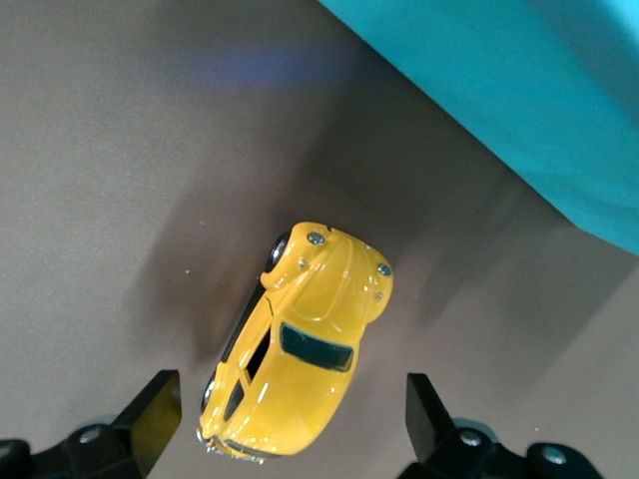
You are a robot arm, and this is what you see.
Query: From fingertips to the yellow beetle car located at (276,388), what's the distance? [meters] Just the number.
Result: 0.031
